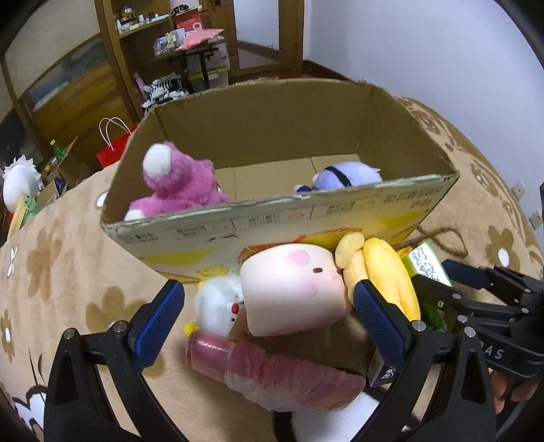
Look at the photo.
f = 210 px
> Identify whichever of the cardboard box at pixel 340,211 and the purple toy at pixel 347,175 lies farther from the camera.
The purple toy
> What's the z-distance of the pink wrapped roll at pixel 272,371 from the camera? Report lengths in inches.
Approximately 4.6 inches
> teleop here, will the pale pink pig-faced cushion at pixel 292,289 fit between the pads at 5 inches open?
Yep
